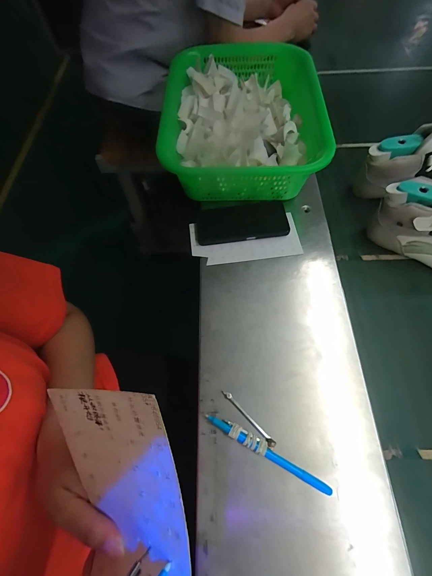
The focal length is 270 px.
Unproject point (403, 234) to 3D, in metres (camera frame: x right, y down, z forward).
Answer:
(0.319, -0.092, 0.456)

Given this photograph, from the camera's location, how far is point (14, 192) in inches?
56.11

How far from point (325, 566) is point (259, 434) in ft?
0.466

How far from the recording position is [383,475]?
32.4 centimetres

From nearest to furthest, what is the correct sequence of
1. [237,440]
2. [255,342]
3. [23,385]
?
[23,385]
[237,440]
[255,342]

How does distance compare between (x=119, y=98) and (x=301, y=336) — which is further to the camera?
(x=119, y=98)

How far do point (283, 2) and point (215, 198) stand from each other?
755 millimetres

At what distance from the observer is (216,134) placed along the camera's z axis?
0.541 metres

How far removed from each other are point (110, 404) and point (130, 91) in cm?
86.0

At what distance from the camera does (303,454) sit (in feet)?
1.099

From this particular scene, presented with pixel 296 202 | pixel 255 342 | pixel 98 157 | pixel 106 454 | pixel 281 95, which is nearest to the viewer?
pixel 106 454

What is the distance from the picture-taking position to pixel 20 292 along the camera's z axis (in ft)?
0.953

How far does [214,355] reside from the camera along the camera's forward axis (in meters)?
0.395

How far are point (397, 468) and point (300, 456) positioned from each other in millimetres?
137

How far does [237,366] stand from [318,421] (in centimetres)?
12.6

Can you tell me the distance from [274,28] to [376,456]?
3.231ft

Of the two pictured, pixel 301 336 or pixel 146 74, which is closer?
pixel 301 336

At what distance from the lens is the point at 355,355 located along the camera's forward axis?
0.386 m

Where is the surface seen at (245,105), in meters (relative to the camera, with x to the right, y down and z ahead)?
(0.062, -0.390, 0.571)

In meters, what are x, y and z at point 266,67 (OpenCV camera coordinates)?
(0.116, -0.507, 0.615)

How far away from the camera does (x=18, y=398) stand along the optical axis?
0.249 m

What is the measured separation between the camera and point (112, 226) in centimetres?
162.8

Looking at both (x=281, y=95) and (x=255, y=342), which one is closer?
(x=255, y=342)
